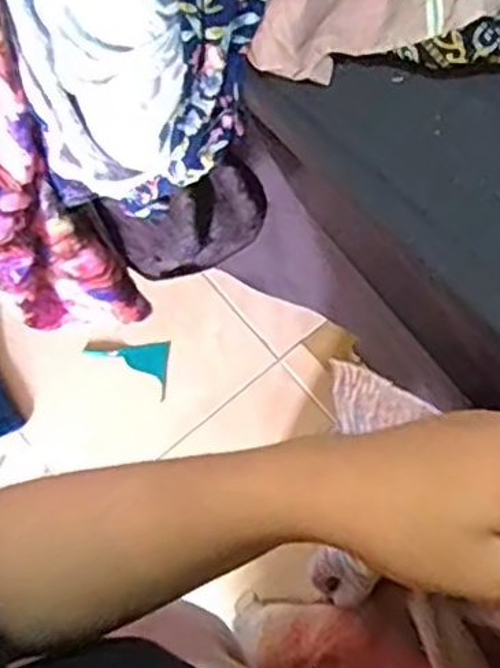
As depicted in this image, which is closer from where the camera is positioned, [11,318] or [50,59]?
[50,59]

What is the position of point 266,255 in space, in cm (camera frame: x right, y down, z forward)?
(2.5, -10.8, 107.3)

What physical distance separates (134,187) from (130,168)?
0.02 m

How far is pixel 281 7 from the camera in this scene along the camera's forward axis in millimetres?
466

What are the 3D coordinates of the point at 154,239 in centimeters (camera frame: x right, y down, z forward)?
(-9.0, -9.1, 76.1)

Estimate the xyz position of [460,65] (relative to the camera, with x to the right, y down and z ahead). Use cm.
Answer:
(13.1, -16.7, 46.8)

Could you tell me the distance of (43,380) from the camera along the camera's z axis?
4.568ft

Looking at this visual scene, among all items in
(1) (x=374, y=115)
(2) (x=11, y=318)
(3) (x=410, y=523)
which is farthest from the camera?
(2) (x=11, y=318)

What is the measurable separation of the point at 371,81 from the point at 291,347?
924 millimetres

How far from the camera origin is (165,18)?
0.45 m

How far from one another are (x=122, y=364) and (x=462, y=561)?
117.3cm

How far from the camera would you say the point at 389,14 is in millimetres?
468

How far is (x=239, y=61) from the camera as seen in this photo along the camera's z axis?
1.601ft

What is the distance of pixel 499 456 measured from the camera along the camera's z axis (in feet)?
0.87

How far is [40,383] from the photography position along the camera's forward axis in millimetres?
1393

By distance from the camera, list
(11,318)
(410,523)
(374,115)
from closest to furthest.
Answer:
(410,523), (374,115), (11,318)

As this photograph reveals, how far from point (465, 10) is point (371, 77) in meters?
0.07

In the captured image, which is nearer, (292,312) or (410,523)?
(410,523)

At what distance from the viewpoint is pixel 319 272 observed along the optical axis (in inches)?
41.90

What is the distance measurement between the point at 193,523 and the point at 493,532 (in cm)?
11.2

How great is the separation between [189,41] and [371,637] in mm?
485

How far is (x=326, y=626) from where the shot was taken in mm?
683
